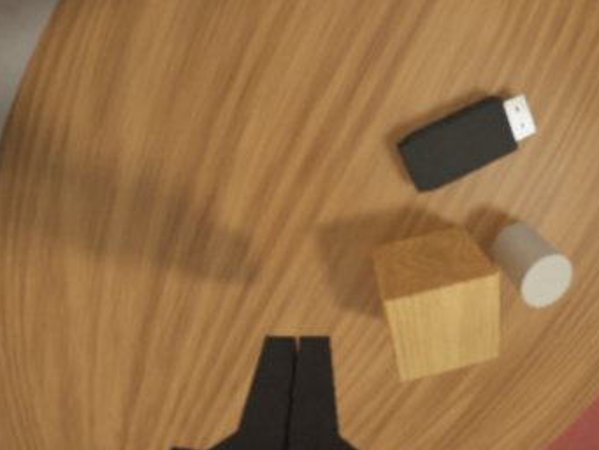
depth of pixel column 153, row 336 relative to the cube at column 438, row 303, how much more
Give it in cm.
5.7 cm

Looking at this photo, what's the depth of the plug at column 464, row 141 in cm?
11.8 cm

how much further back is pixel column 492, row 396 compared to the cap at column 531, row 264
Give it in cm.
6.2 cm

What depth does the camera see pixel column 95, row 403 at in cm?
19.4 cm

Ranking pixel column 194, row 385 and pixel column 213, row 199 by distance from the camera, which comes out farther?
Pixel column 194, row 385

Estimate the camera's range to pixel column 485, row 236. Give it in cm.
14.0 cm

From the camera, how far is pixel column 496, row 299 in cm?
11.0 cm

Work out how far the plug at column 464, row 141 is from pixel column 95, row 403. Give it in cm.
23.2 cm

